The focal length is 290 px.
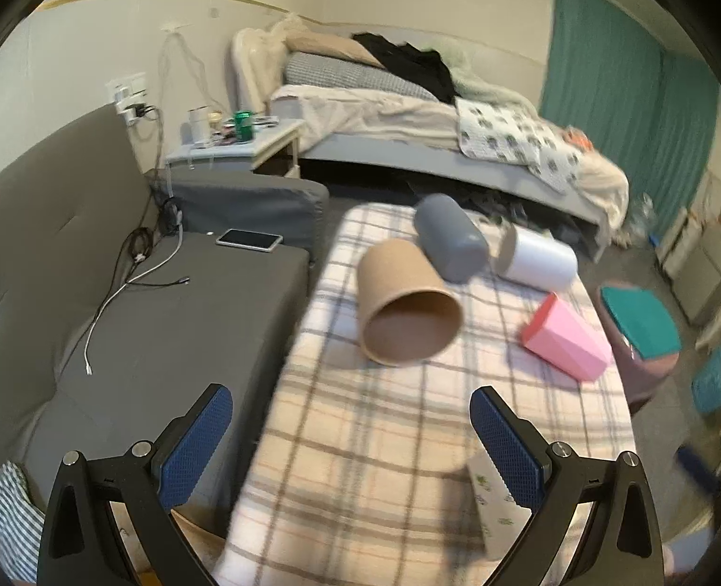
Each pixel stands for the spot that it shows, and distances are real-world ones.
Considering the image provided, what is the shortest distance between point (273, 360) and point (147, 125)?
89.6 cm

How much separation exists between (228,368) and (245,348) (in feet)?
0.170

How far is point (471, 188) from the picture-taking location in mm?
1601

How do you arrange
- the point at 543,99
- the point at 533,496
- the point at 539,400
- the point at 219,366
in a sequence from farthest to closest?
1. the point at 543,99
2. the point at 219,366
3. the point at 539,400
4. the point at 533,496

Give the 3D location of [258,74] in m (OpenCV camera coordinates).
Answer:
(-0.476, -1.058, 1.045)

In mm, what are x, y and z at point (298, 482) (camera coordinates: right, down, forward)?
(-44, 137, 175)

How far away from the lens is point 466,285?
343 mm

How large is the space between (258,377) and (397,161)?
115.2 centimetres

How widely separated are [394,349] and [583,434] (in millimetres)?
223

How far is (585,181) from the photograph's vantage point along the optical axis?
1.080 m

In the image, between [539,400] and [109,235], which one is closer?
[539,400]

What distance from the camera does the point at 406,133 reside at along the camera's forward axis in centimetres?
117.7

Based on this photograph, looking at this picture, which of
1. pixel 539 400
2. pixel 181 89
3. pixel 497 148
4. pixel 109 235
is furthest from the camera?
pixel 497 148

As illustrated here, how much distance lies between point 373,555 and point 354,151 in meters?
1.402

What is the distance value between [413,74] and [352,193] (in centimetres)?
75.5

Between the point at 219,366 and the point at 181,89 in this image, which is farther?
the point at 181,89

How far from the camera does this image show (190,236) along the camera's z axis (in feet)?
2.340

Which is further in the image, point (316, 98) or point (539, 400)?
point (316, 98)

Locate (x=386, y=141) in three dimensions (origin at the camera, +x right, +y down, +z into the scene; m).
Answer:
(0.123, -0.692, 1.200)

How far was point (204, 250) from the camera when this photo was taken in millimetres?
669

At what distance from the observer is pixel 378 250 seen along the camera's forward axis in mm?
262

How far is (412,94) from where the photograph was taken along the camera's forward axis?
3.797 ft

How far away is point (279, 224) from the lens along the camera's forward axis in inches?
27.52
